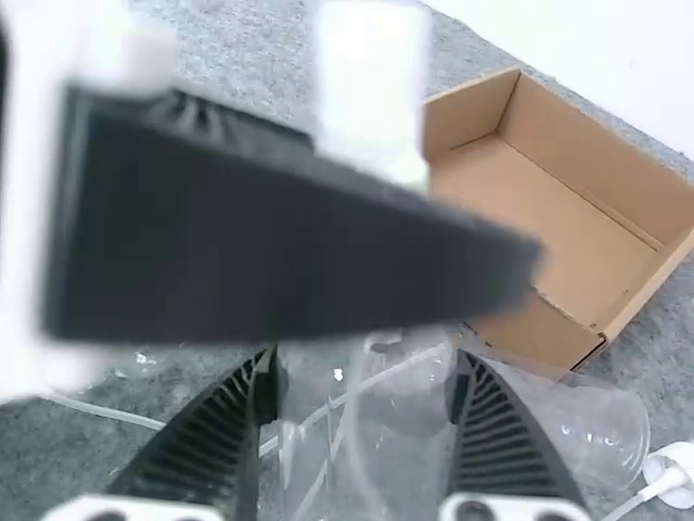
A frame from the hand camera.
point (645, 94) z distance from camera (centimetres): 42
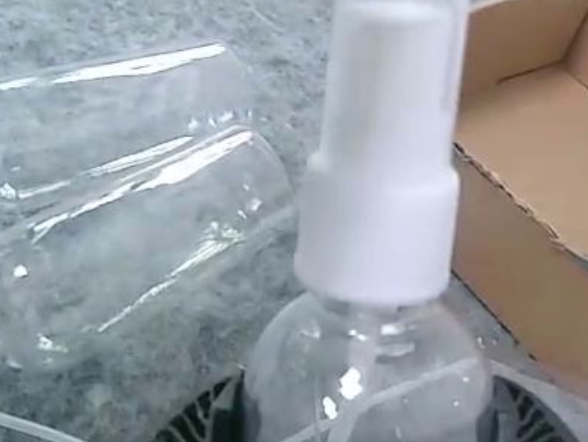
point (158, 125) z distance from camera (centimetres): 28
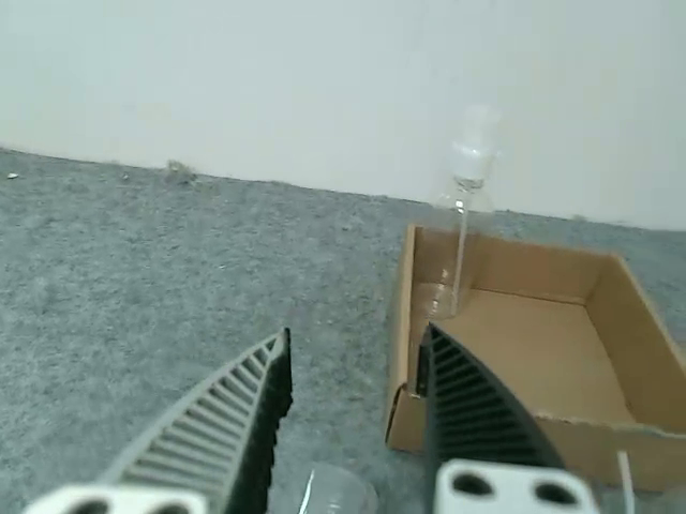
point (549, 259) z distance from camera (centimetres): 36
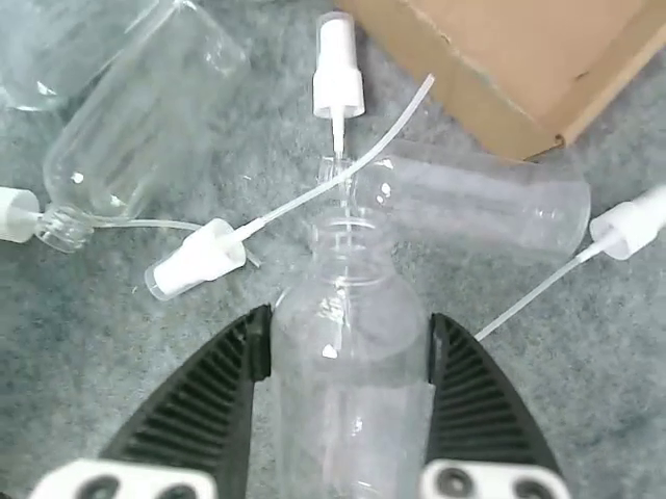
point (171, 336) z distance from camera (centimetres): 22
